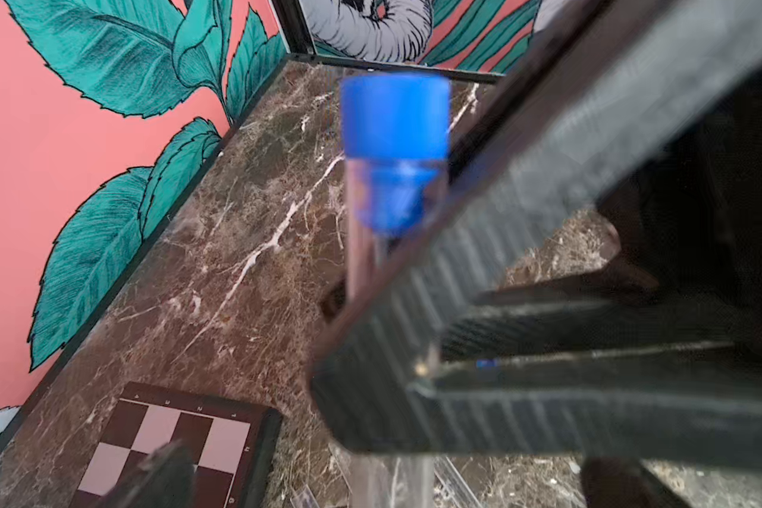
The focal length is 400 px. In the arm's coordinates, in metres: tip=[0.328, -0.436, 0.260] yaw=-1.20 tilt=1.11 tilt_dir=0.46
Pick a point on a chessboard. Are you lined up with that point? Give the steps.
Chessboard: pixel (226, 432)
Going straight down, the gripper lands at: (382, 458)
Gap right in the picture: about -0.166 m
Gap up in the picture: about 0.054 m
Picture right, in the arm's axes = (cos(yaw), sin(yaw)) = (cos(-1.20), sin(-1.20)) = (0.362, -0.932)
Picture up, in the arm's axes = (-sin(yaw), cos(yaw)) = (0.932, 0.362)
Move = gap right * picture right + gap up * picture up = -0.166 * (0.362, -0.932) + 0.054 * (0.932, 0.362) = (-0.010, 0.174) m
New position = tip + move = (0.328, -0.436) + (-0.010, 0.174) = (0.318, -0.262) m
Length of the move = sqrt((-0.010)^2 + 0.174^2) = 0.174 m
Lined up (within 0.02 m)? 0.174 >= 0.02, so no
